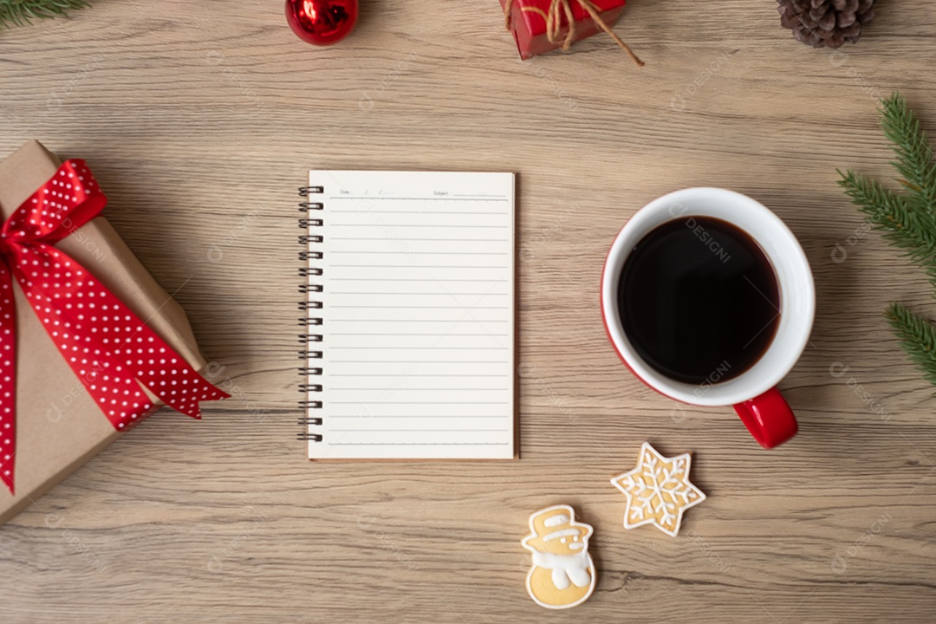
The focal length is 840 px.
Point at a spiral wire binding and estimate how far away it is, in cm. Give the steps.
Pixel: (308, 306)
Opposite edges: (308, 440), (311, 186)
Apparent span = √((311 - 308)² + (440 - 186)²) = 254 px
Real span ≈ 12.7 cm
Distance from the camera = focal length × real span / apparent span = 840 × 12.7 / 254 = 42.0 cm
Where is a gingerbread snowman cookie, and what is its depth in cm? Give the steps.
Pixel: (559, 558)
Opposite edges: (555, 505), (563, 608)
Apparent span = √((563 - 555)² + (608 - 505)²) = 103 px
Real span ≈ 5.1 cm
Distance from the camera = focal length × real span / apparent span = 840 × 5.1 / 103 = 41.6 cm
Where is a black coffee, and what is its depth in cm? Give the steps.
Pixel: (698, 299)
Opposite edges: (666, 223), (730, 378)
Apparent span = √((730 - 666)² + (378 - 223)²) = 168 px
Real span ≈ 7.8 cm
Distance from the camera = focal length × real span / apparent span = 840 × 7.8 / 168 = 39.0 cm
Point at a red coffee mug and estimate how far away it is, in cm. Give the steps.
Pixel: (786, 334)
Opposite edges: (676, 191), (783, 442)
Apparent span = √((783 - 676)² + (442 - 191)²) = 273 px
Real span ≈ 12.1 cm
Distance from the camera = focal length × real span / apparent span = 840 × 12.1 / 273 = 37.2 cm
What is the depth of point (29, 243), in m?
0.39
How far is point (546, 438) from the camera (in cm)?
42.3
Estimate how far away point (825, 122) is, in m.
0.43
